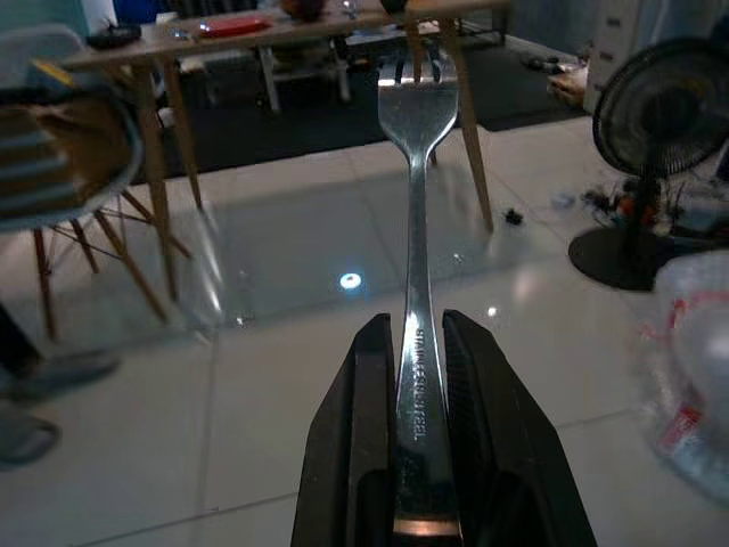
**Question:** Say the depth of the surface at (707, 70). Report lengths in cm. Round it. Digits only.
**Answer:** 98

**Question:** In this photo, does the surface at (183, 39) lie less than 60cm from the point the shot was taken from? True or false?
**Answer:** False

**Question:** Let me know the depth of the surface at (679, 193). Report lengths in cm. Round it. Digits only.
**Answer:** 145

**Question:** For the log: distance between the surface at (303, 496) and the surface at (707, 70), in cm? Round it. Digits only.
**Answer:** 125

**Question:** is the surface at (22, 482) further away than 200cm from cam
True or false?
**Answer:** False

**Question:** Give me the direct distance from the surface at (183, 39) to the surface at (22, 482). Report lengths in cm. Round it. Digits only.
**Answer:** 103

